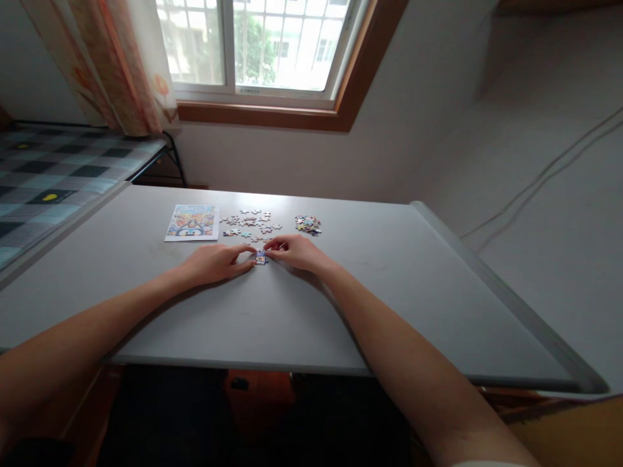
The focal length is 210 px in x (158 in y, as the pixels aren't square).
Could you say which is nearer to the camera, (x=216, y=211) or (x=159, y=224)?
(x=159, y=224)

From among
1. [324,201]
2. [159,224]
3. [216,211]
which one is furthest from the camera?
[324,201]

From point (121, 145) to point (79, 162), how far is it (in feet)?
0.718

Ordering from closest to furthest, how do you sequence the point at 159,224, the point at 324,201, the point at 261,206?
the point at 159,224, the point at 261,206, the point at 324,201

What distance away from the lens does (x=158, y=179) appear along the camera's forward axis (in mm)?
918

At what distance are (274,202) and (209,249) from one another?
278 millimetres

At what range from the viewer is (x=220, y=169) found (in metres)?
1.230

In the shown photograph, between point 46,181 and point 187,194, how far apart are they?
61.0 centimetres

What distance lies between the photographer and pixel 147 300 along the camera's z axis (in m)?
0.227

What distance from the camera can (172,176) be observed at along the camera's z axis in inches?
40.51

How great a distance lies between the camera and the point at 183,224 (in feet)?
1.292

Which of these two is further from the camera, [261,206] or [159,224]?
[261,206]

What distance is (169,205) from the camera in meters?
0.429

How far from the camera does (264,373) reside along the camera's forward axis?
73.8cm

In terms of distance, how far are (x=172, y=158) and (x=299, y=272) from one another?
1137 millimetres

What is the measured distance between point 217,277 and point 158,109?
1.172 m

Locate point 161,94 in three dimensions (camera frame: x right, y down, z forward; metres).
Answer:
(-0.672, -0.838, 0.799)

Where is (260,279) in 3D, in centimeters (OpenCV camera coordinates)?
(-8.6, 10.4, 33.7)

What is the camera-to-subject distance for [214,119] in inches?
38.48

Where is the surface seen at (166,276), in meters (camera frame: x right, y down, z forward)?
(-0.198, 0.080, 0.246)

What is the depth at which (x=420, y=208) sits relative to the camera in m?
0.620

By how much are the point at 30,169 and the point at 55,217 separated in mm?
475
